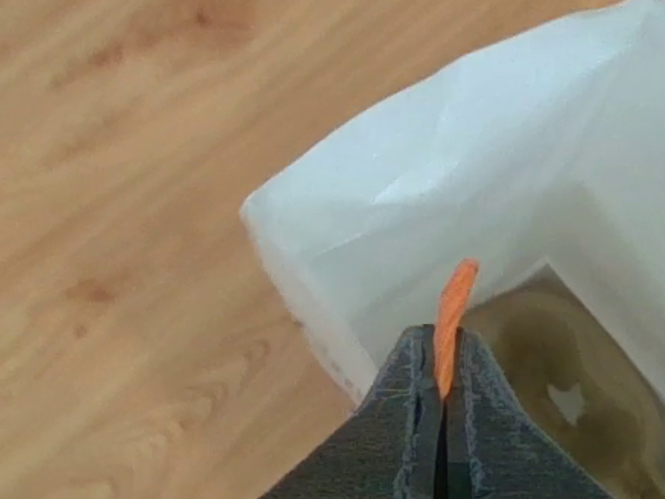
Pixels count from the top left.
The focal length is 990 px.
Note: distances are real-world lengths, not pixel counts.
How much is the distance from point (250, 20) to point (295, 20)? Reply in plain English.

The distance separating point (250, 20) and point (295, 20) is roughly 2.5 cm.

Estimate the distance between the camera and point (63, 15). Reply in plain English.

From where the picture was taken, point (63, 15) is about 56.9 cm away.

Is the separation between point (212, 268) and the camera under 30 cm? Yes or no?

no

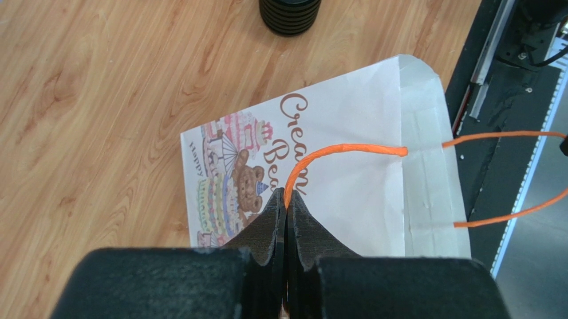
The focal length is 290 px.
How much is the distance from point (468, 197) to point (280, 32)? Reply in plain English.

The distance separating point (468, 197) and point (280, 32) is roughly 38.1 cm.

Estimate the distance between the camera and point (116, 244). Reply in plain English.

From where the picture was taken, point (116, 244) is about 42.4 cm away.

Is the separation between point (468, 197) and the camera under 70 cm? Yes or no?

yes

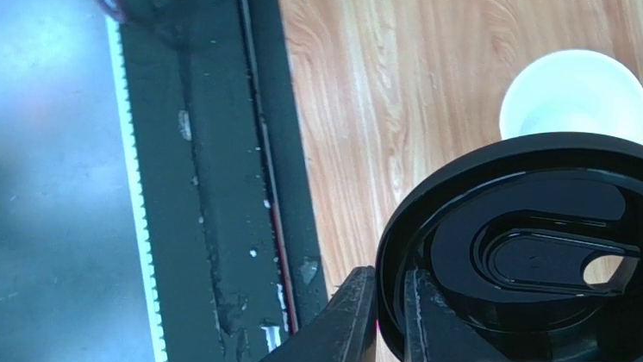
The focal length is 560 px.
How much is the distance from point (23, 236) to point (436, 8)? Reply in plain English.

The distance separating point (23, 236) and point (436, 8) is roughly 43.7 cm.

Estimate the distance between the camera and point (534, 302). Reply in plain English.

From where the picture was taken, point (534, 302) is about 15.2 cm away.

Is the separation between point (23, 236) and the camera under 110 cm? Yes or no?

yes

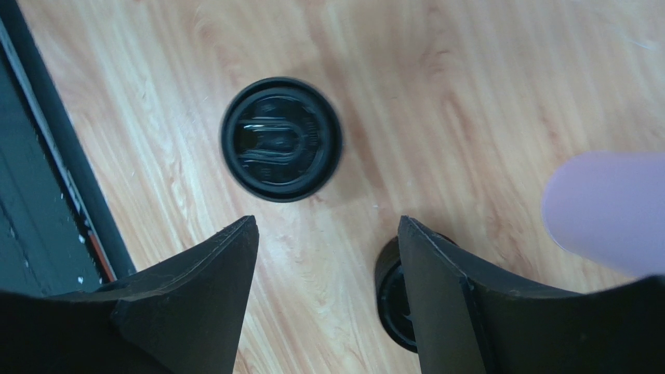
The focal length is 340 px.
How much is the distance from point (506, 332) to point (317, 185)? Reply in plain English.

The distance separating point (506, 332) and point (317, 185) is roughly 18.8 cm.

Estimate the distance between the camera and point (50, 239). Reply in plain English.

From where the picture was taken, point (50, 239) is about 34.7 cm away.

Is the separation between point (268, 244) and the camera under 20 cm? Yes or no?

no

